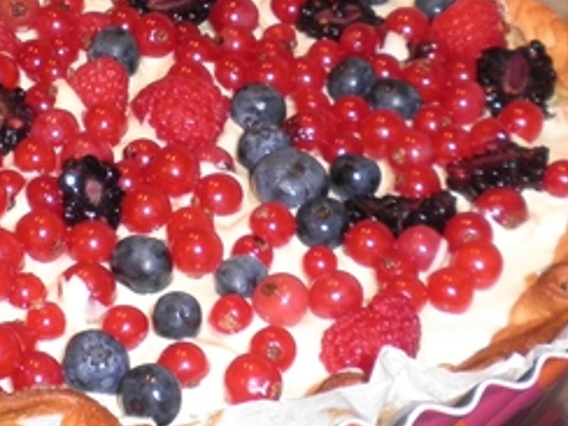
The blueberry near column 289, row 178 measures 1.7 cm across.
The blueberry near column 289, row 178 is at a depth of 43.7 cm.
